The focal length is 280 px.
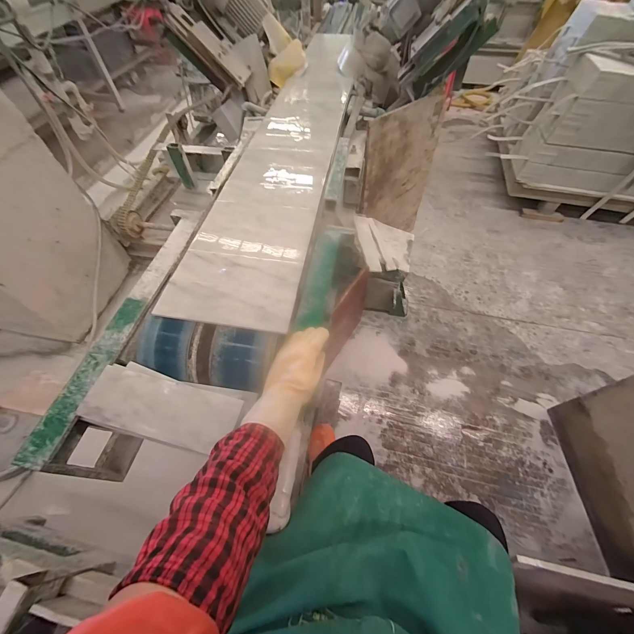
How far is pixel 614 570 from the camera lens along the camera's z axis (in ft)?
2.953

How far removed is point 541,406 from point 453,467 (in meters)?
0.486

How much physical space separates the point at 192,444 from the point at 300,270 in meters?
0.428

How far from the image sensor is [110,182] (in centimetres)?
209.6

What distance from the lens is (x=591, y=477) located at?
38.70 inches

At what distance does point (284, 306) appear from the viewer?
632mm

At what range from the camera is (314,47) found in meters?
1.528

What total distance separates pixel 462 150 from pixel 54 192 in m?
2.685

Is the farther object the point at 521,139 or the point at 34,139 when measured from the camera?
the point at 521,139

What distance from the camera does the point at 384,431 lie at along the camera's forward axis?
1.174m

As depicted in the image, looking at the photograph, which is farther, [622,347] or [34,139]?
[622,347]

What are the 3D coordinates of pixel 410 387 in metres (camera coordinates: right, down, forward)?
(0.423, 0.318, 1.270)

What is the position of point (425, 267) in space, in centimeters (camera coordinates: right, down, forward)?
(63.4, -28.7, 164.3)

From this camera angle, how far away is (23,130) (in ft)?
3.342

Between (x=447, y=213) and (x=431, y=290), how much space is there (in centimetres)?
69.4

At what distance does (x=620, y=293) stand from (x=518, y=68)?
1.655 meters

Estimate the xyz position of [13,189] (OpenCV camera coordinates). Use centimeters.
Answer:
(-112.0, -46.8, 103.6)

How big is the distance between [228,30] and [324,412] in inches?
67.09

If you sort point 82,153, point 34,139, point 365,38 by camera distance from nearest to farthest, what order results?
point 34,139 → point 365,38 → point 82,153

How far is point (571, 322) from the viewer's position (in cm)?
141.3

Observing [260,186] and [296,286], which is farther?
[260,186]

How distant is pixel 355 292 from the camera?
3.685ft

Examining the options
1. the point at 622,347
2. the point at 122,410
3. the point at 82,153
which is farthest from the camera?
the point at 82,153
